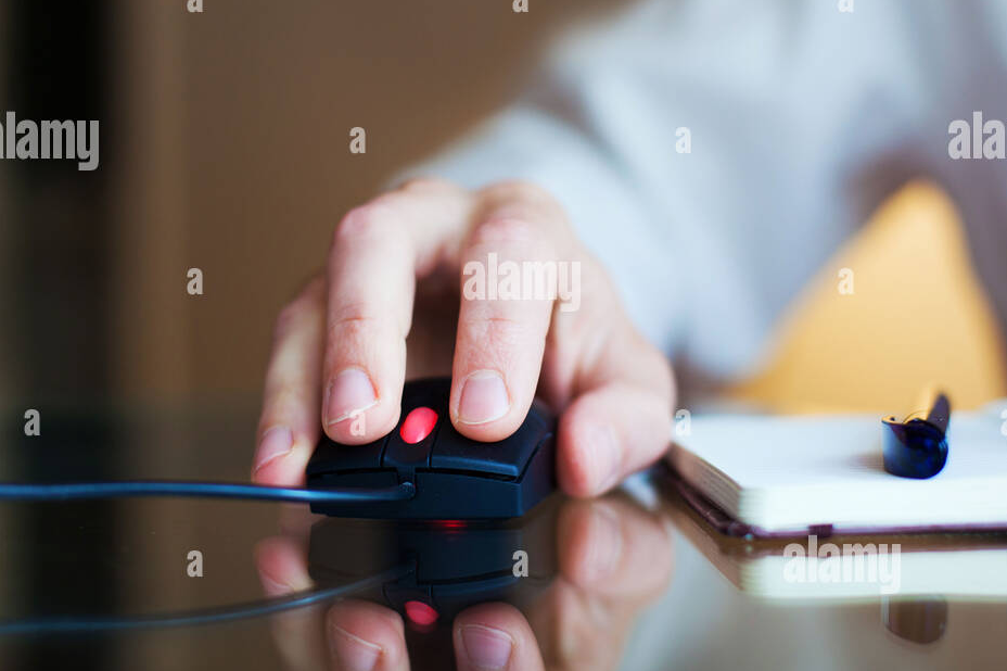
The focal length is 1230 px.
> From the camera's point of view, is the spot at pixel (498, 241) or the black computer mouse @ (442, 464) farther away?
the spot at pixel (498, 241)
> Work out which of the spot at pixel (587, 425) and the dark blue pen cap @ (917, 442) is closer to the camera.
the dark blue pen cap @ (917, 442)
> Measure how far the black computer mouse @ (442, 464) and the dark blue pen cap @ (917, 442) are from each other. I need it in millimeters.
118 millimeters
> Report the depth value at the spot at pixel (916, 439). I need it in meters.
0.30 meters
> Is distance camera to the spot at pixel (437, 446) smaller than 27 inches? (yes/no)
yes
